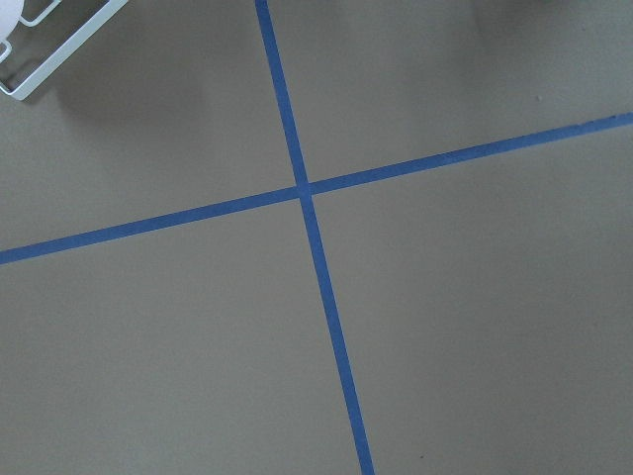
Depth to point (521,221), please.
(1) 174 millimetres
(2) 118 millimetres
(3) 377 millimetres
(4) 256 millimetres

3

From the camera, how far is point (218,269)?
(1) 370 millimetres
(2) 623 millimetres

1

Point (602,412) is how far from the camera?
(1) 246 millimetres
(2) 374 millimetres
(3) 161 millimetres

2

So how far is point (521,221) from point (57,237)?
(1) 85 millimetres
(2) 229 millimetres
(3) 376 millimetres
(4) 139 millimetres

3

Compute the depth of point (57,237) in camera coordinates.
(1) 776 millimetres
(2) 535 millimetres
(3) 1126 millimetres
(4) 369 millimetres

4

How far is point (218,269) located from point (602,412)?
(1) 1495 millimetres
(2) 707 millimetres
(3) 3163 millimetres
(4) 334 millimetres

4

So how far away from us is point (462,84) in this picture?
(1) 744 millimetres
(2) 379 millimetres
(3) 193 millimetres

2

